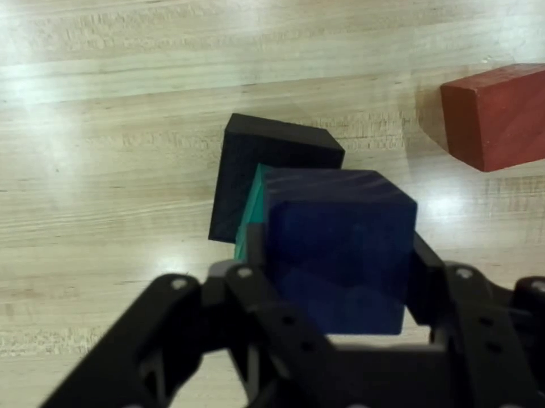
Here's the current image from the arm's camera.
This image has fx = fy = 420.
| more distant: the point at column 358, row 313 or the point at column 19, row 338 | The point at column 19, row 338. |
| lens-to-point at column 357, row 259 distance | 5.6 inches. |
| the point at column 520, row 335 depth from viewpoint | 4.6 inches. |
| lens-to-point at column 154, row 228 distance | 12.4 inches. |
| Euclidean the point at column 520, row 335–the point at column 255, row 168 | 5.8 inches. |
| the point at column 358, row 313 to the point at column 357, row 259 straight line | 0.8 inches. |
| farther target (the point at column 309, row 281, the point at column 255, row 168) | The point at column 255, row 168. |
